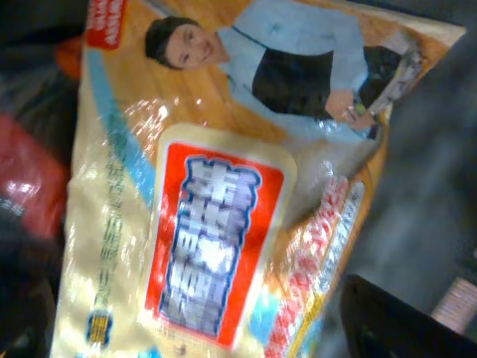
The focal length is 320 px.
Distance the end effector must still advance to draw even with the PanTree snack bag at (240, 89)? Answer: ~3.5 centimetres.
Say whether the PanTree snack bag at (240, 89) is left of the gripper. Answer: No.
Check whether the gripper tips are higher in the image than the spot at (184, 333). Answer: Yes.
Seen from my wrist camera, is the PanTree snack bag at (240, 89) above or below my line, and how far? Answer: Up by 5.3 centimetres.
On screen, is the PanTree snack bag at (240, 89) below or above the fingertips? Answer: Above.
